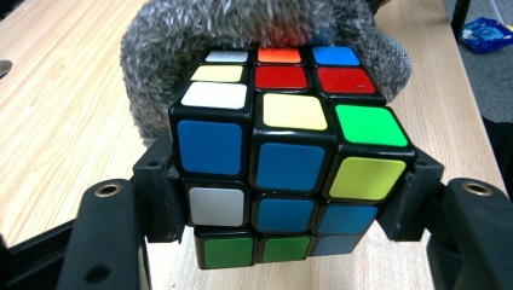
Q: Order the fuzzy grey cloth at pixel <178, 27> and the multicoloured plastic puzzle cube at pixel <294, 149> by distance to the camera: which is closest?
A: the multicoloured plastic puzzle cube
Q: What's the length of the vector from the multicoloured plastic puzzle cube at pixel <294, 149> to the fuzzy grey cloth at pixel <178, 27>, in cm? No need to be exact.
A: 7 cm
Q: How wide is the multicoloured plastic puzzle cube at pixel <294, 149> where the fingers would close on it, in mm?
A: 64 mm
